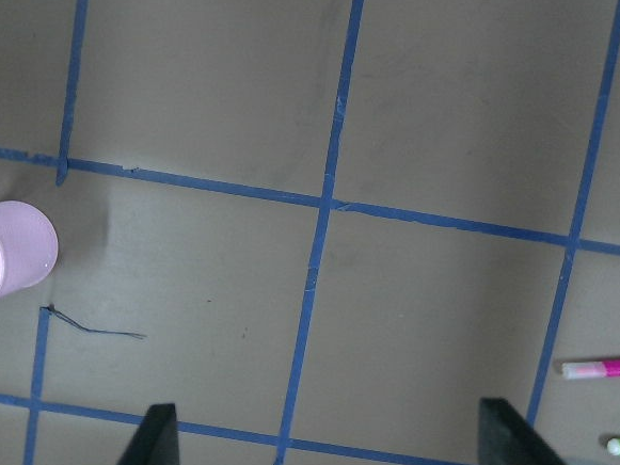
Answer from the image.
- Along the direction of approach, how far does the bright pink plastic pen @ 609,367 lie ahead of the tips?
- The fingertips would draw even with the bright pink plastic pen @ 609,367 after a forward move of 31.0 centimeters.
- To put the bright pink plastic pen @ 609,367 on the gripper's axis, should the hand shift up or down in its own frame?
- To aim directly at the bright pink plastic pen @ 609,367, the end effector must shift, in its own frame, down.
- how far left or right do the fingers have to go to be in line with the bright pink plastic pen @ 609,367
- The left/right gap between the gripper fingers and the bright pink plastic pen @ 609,367 measures 29.9 centimeters right.
